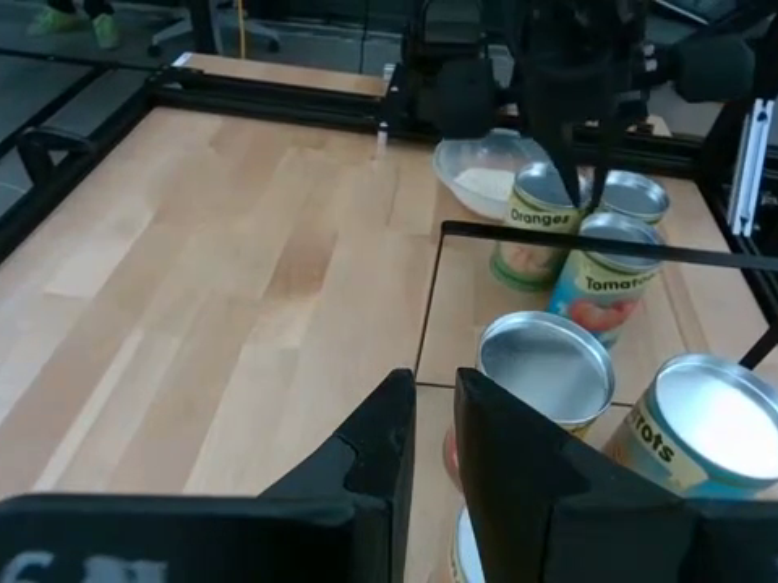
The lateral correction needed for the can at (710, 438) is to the right.
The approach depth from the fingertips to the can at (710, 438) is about 10.3 centimetres.
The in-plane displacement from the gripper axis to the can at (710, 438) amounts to 13.8 centimetres to the right and 8.5 centimetres down.
